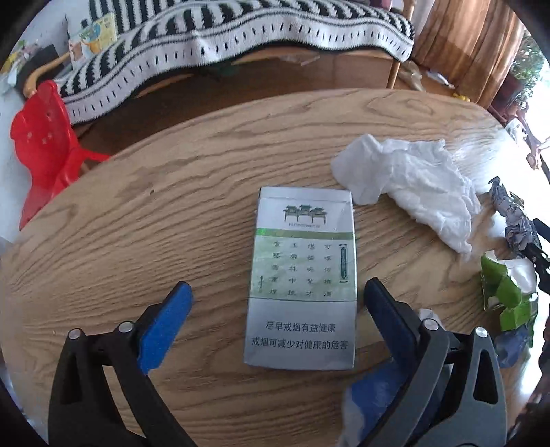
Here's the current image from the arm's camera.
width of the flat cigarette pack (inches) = 2.1
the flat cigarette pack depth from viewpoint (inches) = 3.9
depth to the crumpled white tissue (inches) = 4.5
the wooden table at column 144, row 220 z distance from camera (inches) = 5.2
